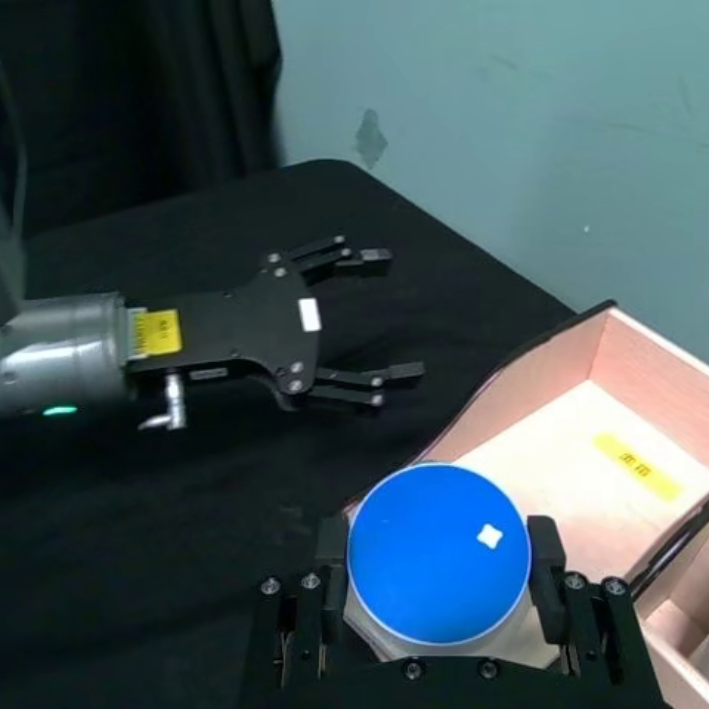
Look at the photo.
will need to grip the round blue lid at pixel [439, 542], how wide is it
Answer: ~1.8 in.
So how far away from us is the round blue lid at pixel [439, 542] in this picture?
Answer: ~5.9 in.
